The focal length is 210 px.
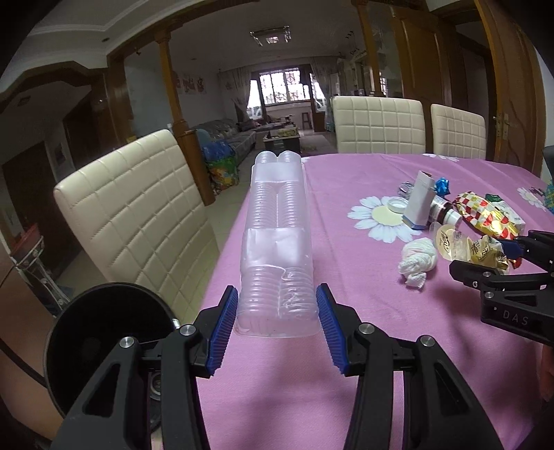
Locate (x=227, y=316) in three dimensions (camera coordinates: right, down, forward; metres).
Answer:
(-0.023, 0.037, 0.092)

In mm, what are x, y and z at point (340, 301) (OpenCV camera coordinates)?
(64, 66, 203)

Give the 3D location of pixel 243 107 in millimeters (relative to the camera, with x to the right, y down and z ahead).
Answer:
(-903, -3465, 4929)

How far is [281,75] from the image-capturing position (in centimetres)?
443.7

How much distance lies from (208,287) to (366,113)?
2.666 feet

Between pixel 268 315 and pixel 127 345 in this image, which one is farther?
pixel 268 315

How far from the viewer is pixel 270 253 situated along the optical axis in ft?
0.399

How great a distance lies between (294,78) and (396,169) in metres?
5.603

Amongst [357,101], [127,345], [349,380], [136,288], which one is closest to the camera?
[127,345]

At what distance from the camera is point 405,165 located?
1.627 ft

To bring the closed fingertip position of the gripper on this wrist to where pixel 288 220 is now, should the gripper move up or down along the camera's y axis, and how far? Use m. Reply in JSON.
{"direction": "up", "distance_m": 0.045}

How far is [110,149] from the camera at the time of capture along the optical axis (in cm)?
180.6

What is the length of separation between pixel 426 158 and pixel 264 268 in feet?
2.312

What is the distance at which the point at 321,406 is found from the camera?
122 mm

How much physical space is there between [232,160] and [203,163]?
1.689 feet

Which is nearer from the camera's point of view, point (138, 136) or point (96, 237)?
point (96, 237)

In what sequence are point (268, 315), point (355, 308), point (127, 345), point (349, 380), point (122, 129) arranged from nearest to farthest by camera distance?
1. point (127, 345)
2. point (268, 315)
3. point (349, 380)
4. point (355, 308)
5. point (122, 129)

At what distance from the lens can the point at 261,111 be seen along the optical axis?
16.593 feet

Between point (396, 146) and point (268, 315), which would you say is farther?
point (396, 146)

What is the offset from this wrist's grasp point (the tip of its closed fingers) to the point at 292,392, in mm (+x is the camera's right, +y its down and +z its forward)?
(12, 89, 6)

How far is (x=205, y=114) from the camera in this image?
3945mm

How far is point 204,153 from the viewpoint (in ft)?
7.876

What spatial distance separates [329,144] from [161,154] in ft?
12.914

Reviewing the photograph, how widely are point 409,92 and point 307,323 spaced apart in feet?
7.370

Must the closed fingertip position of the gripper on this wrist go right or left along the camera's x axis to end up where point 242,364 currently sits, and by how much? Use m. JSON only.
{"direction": "left", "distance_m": 0.031}

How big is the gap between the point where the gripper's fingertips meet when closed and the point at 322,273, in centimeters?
12.2

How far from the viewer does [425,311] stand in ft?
0.551
